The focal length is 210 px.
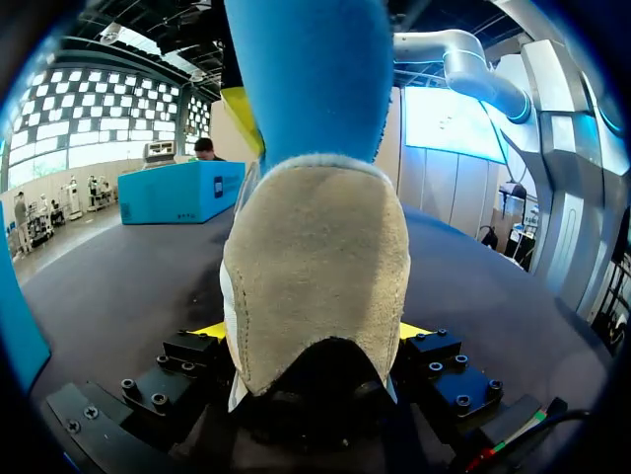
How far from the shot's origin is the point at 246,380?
0.063 meters

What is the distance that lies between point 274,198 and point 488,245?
2.841 meters

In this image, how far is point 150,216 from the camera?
405 millimetres

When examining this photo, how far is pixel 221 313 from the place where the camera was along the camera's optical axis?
16.3cm

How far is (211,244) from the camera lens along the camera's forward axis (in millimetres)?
314

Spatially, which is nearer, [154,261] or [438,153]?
[154,261]

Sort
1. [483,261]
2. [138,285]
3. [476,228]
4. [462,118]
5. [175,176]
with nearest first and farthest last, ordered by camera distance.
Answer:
1. [138,285]
2. [483,261]
3. [175,176]
4. [462,118]
5. [476,228]

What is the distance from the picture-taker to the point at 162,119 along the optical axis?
4.028 m

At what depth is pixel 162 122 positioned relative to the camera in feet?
13.356

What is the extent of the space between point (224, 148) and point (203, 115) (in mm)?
4368

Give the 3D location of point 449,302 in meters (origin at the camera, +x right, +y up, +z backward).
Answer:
(0.144, -0.065, -0.182)

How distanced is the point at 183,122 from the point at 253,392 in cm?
690.9

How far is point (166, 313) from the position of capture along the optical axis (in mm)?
148

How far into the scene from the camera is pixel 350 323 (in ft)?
0.199

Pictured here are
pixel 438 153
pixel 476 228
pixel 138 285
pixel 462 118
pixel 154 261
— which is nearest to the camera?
pixel 138 285

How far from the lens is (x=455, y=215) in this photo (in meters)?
2.164

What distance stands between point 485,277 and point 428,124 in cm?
191.9

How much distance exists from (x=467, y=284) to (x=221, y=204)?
572 mm

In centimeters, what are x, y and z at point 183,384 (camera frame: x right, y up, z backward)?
(-4.5, -4.9, -4.9)

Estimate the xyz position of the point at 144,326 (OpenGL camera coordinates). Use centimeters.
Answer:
(-14.7, -7.3, -12.6)

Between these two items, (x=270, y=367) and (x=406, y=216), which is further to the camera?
(x=406, y=216)

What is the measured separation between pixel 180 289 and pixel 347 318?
7.87 inches

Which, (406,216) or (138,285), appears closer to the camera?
(138,285)
